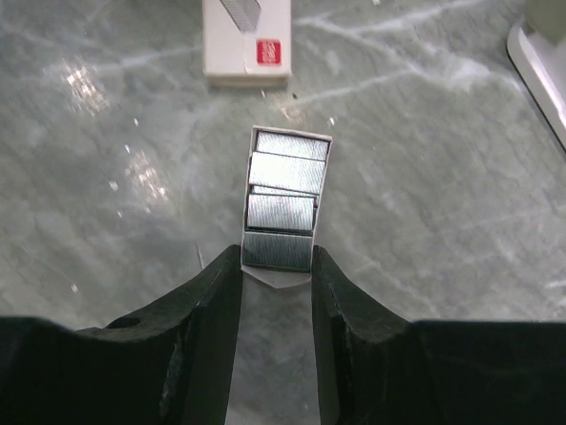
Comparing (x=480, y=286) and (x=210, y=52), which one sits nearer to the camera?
(x=210, y=52)

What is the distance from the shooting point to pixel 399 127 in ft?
0.50

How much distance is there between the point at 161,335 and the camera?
2.47 inches

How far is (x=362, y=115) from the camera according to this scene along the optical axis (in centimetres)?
15.0

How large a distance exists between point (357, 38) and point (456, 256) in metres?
0.10

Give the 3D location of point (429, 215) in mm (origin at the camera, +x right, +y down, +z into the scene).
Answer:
(62, 1, 157)

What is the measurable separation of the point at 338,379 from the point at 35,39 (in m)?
0.16

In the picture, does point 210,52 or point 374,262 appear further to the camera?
point 374,262

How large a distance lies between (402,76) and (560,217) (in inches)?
3.67

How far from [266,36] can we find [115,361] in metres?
0.12

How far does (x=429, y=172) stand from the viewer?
15.4cm

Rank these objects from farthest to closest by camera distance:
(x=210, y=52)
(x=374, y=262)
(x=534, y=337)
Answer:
(x=374, y=262)
(x=210, y=52)
(x=534, y=337)

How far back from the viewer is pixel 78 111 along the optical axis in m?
0.14

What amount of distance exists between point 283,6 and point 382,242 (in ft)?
0.33

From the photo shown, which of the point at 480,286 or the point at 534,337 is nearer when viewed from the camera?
the point at 534,337

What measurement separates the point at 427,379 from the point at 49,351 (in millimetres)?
35

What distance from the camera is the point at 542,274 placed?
0.534 ft

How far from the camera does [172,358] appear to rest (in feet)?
0.20

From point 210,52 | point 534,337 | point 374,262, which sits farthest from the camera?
point 374,262

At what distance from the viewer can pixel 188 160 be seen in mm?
148

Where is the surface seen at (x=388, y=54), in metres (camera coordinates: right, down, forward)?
(0.042, -0.063, 0.148)

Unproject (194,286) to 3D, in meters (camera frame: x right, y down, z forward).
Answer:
(-0.024, 0.020, 0.100)

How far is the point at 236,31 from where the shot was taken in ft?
0.44
